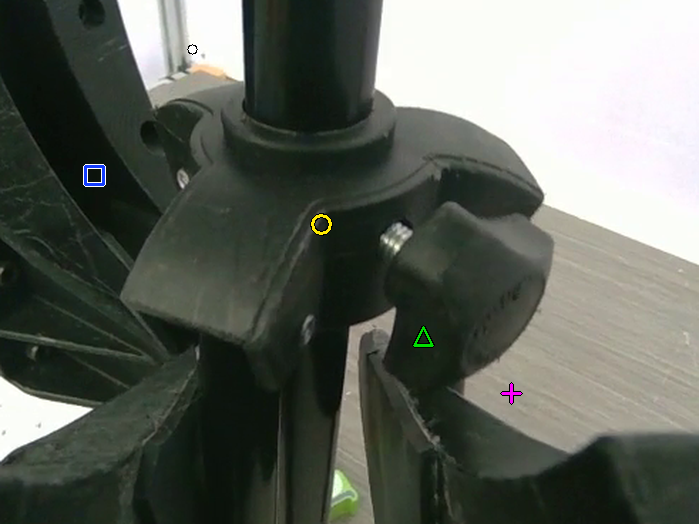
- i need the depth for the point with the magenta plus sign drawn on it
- 46 centimeters
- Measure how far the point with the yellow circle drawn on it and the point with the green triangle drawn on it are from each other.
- 2 centimeters
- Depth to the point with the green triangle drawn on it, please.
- 9 centimeters
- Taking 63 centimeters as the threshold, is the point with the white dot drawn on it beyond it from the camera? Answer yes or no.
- yes
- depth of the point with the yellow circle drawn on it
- 9 centimeters
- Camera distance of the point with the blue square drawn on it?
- 15 centimeters
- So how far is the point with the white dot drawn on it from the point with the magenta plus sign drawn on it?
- 71 centimeters
